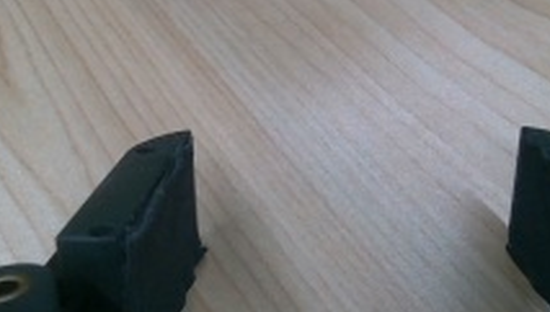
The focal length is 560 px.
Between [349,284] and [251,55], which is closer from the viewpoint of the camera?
[349,284]

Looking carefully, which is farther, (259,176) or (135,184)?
(259,176)

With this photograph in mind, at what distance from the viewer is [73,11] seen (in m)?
0.139

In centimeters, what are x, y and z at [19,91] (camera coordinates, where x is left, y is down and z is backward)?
(5.7, -1.5, -12.8)

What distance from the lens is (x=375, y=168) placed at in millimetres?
114

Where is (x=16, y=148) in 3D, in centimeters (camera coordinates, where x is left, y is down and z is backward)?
(5.4, -0.2, -12.1)

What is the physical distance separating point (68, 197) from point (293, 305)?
50mm

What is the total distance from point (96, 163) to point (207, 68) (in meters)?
0.032

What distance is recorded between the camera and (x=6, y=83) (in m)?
0.129

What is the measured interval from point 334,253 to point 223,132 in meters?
0.035

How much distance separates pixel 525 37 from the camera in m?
0.127

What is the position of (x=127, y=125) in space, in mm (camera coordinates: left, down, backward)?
(31, -7, -122)

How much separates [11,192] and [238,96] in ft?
0.164

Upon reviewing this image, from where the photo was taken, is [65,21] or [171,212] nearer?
[171,212]

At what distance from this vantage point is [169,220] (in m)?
0.073

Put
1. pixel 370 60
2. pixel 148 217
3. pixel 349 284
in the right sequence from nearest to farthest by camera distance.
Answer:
pixel 148 217, pixel 349 284, pixel 370 60

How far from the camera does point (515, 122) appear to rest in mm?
117

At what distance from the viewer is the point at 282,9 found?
13.5cm

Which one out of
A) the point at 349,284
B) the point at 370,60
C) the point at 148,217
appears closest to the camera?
the point at 148,217

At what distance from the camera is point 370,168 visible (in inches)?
4.48

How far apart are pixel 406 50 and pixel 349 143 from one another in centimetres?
2.8

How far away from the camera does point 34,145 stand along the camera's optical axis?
121 millimetres
